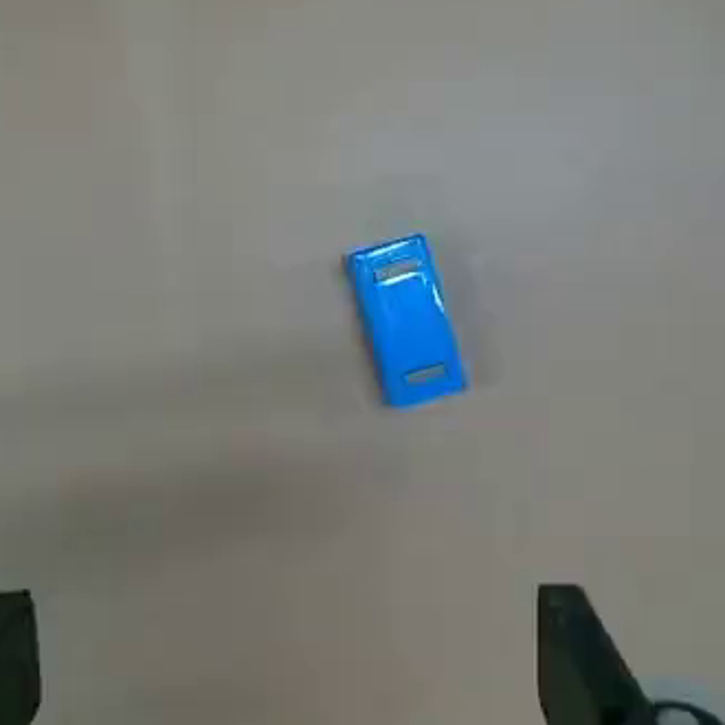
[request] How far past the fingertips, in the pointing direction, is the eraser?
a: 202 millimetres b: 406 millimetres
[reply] b
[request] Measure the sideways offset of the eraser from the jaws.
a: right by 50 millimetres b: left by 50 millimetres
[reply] a
